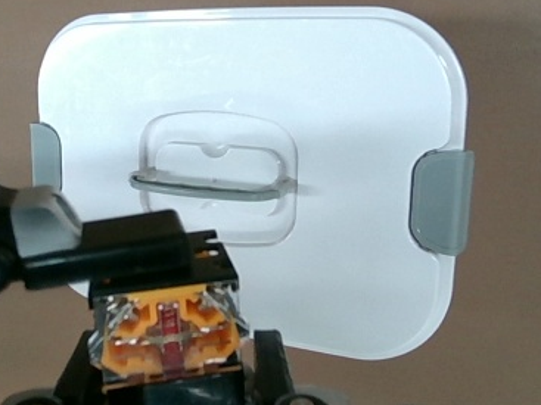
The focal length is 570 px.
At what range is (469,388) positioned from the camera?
1.797 ft

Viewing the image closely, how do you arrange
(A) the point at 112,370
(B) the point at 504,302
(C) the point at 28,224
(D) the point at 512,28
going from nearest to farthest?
1. (A) the point at 112,370
2. (C) the point at 28,224
3. (D) the point at 512,28
4. (B) the point at 504,302

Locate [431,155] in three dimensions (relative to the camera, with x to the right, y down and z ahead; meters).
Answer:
(0.098, -0.030, 0.360)

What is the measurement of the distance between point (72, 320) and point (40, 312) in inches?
2.01

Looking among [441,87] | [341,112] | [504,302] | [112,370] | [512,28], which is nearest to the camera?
[112,370]

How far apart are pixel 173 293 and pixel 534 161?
43.4 cm

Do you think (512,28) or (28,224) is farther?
(512,28)

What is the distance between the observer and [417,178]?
1.200 feet

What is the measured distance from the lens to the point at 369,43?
1.169 feet

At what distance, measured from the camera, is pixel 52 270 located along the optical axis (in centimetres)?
14.4

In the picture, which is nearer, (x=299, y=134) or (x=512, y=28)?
(x=299, y=134)

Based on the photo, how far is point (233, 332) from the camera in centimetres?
13.1

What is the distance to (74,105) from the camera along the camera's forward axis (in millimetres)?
435

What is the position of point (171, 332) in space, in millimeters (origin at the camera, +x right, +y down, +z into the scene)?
(-22, 29, 128)

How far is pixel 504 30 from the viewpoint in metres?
0.47

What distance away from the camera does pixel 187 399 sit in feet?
0.42

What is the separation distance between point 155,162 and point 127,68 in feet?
0.24

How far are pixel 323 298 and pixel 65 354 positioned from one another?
435 mm

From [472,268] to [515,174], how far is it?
0.298 feet

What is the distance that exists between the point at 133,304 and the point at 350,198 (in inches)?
10.69

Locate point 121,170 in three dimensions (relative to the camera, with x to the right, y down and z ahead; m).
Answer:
(-0.116, -0.025, 0.435)

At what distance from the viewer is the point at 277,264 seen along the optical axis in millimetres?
413

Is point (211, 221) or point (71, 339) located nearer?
point (211, 221)
